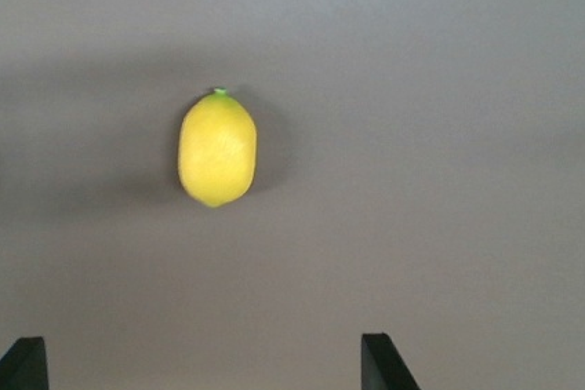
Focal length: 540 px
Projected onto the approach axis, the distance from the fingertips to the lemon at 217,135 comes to 10 in.
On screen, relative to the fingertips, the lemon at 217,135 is higher.
